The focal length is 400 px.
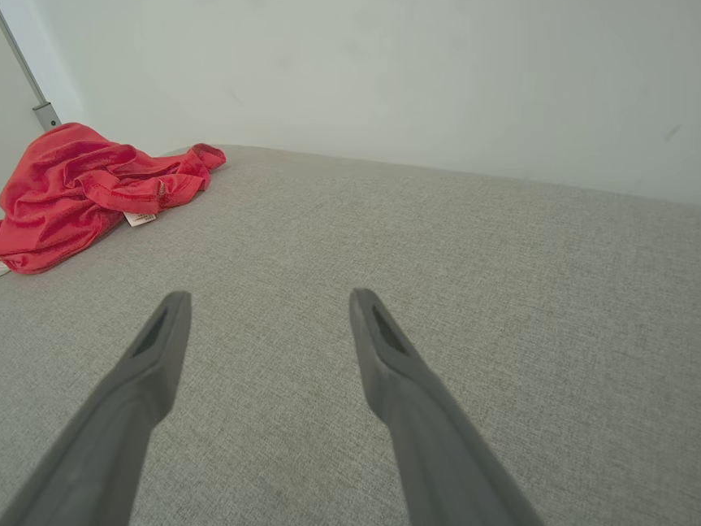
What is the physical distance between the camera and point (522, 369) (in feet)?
0.66

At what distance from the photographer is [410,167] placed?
41.1 cm

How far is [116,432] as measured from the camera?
60 millimetres

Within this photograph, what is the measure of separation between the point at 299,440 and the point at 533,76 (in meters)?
0.46

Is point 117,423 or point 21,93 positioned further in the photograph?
point 21,93

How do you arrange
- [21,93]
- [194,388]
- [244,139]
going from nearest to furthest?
1. [194,388]
2. [244,139]
3. [21,93]

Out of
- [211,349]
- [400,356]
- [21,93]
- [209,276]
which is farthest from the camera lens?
[21,93]

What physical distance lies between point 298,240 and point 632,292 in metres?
0.21

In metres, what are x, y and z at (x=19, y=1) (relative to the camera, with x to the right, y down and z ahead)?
(-0.718, -0.580, 0.762)

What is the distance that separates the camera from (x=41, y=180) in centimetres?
34.3

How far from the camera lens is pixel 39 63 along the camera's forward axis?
0.82m

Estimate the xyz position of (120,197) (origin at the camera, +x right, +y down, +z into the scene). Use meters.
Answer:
(-0.210, -0.062, 0.336)

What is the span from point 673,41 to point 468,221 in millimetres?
280

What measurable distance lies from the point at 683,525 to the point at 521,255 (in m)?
0.16

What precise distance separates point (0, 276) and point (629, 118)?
2.151 feet

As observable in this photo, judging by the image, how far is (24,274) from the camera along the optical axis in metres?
0.33

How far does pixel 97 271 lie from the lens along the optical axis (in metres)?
0.31

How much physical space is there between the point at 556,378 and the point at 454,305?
0.06m

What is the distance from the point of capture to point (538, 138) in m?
0.50

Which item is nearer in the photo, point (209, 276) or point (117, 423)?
point (117, 423)

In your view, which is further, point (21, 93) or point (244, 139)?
point (21, 93)

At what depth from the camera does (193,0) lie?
0.61 metres

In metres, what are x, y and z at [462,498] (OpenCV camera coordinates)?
(0.017, 0.036, 0.061)
